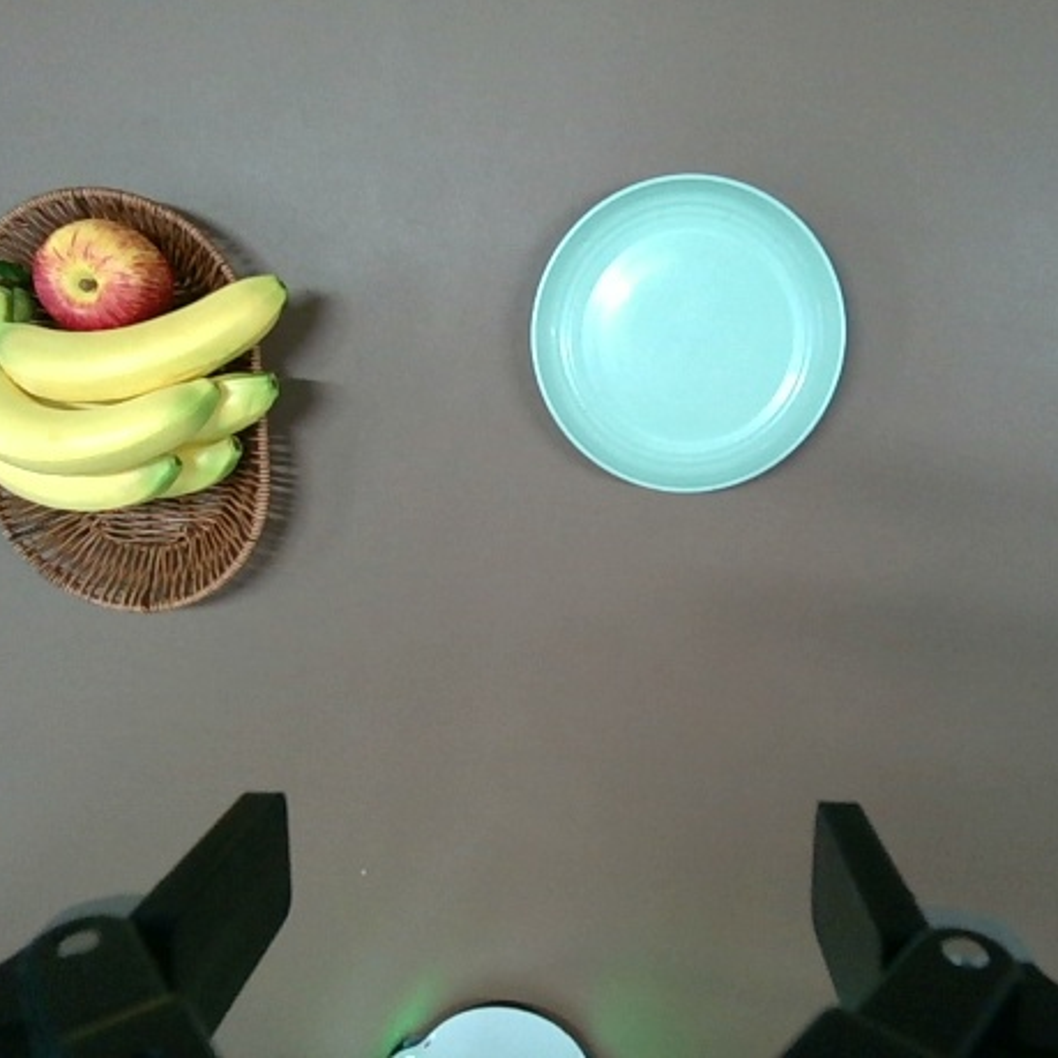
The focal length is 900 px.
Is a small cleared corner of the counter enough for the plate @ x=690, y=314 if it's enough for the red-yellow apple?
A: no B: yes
A
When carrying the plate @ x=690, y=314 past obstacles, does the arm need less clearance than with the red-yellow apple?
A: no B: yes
A
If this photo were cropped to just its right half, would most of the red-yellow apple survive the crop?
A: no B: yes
A
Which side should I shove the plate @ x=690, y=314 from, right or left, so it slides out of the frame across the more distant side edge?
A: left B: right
B
